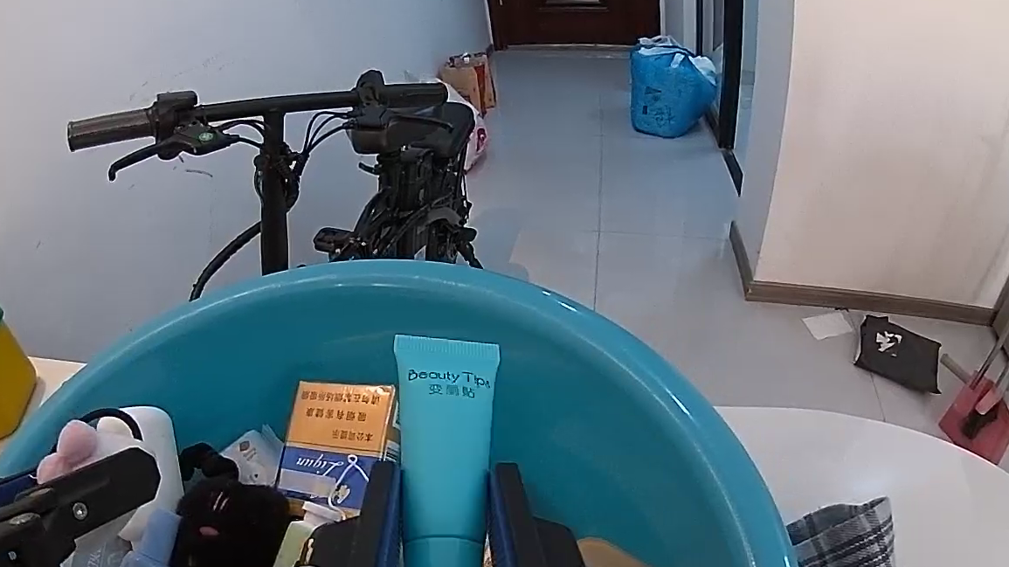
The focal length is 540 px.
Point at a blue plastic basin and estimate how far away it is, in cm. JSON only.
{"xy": [616, 444], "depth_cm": 19.2}
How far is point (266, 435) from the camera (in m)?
0.277
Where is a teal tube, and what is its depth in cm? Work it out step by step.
Position in the image: (446, 376)
Edge pixels: (402, 469), (487, 469)
Size in pixels = 487 - 402 = 85 px
Real size ≈ 1.9 cm
Distance = focal length * real size / size in pixels = 540 * 1.9 / 85 = 12.1 cm
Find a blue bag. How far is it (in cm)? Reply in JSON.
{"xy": [669, 93], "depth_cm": 198.3}
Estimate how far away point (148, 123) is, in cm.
49.1
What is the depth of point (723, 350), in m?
1.235
